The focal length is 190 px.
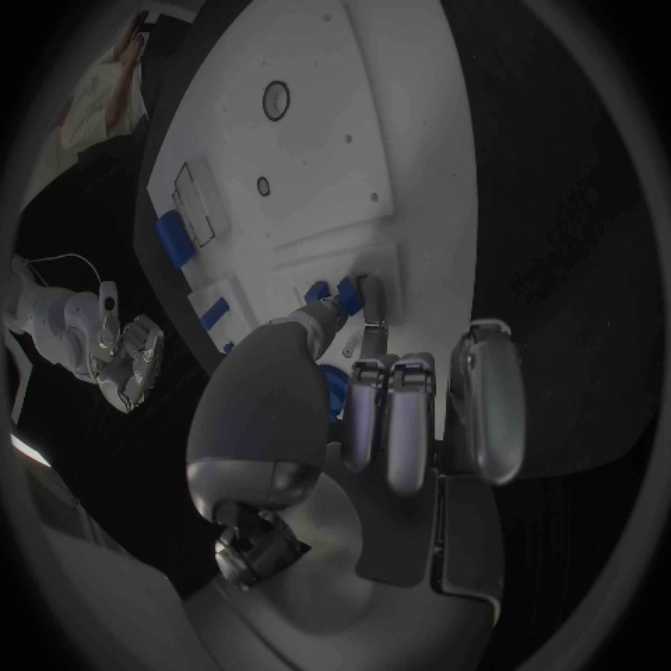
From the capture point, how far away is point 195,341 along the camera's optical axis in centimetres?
41.9

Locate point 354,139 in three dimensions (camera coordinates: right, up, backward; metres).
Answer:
(0.008, 0.087, -0.082)

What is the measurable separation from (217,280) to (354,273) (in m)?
0.194

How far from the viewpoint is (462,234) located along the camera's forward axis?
94 mm

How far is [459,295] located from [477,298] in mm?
15

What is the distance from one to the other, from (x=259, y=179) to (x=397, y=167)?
0.096 metres

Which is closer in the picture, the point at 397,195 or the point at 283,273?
the point at 397,195

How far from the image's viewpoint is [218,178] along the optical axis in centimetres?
13.1

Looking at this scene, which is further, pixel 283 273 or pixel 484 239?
pixel 283 273

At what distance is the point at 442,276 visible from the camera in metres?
0.114

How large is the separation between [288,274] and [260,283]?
0.051 meters

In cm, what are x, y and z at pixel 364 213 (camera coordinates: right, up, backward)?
(1.5, 6.0, -10.5)

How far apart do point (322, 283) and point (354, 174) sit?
69 millimetres

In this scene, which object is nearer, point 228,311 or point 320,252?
point 320,252

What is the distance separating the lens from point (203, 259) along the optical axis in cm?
20.5

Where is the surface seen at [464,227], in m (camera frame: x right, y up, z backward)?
(0.074, 0.053, -0.091)

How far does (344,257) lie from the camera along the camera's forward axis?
0.127 meters

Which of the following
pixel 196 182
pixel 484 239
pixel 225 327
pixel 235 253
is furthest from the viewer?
pixel 225 327

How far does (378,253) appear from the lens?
0.381ft

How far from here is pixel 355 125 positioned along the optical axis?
0.254ft

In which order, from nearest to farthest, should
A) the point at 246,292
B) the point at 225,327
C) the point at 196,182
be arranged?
1. the point at 196,182
2. the point at 246,292
3. the point at 225,327

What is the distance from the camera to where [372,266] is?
0.122 meters
